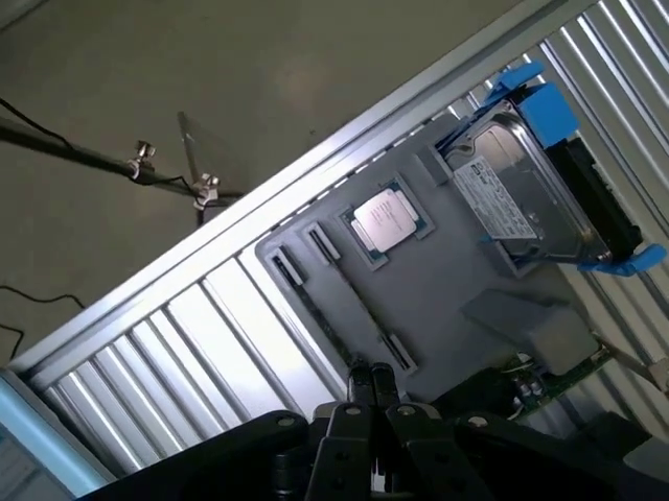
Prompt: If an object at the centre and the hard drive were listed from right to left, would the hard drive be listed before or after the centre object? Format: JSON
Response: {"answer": "before"}

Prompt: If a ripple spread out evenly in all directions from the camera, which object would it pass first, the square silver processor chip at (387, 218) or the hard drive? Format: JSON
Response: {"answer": "the hard drive"}

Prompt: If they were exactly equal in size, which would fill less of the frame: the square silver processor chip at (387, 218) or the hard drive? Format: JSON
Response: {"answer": "the square silver processor chip"}

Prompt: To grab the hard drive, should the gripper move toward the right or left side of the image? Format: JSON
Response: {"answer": "right"}

